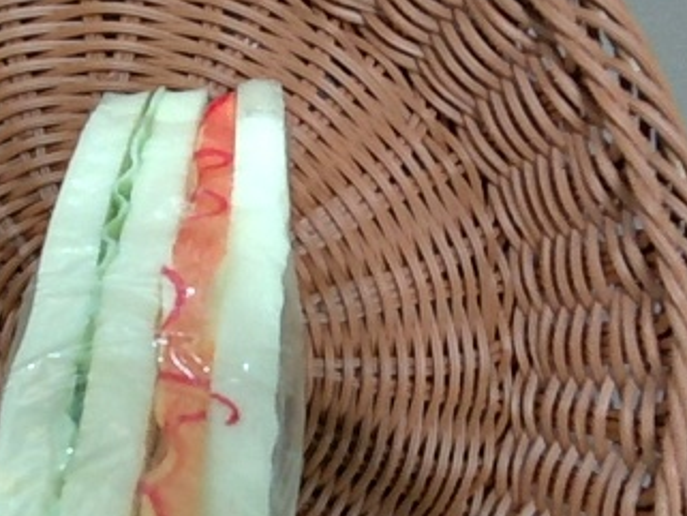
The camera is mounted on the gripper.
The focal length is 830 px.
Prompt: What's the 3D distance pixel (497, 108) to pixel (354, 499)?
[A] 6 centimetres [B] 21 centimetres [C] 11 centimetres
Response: C

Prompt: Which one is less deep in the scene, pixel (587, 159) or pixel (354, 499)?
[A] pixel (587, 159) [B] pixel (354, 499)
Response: A

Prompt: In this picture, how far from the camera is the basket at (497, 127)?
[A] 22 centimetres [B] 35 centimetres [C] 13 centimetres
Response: A

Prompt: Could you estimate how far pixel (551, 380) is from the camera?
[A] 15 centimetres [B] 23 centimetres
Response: B

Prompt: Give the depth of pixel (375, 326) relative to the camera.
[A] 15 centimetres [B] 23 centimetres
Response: B

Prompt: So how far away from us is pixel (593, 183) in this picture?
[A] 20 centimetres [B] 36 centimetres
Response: A

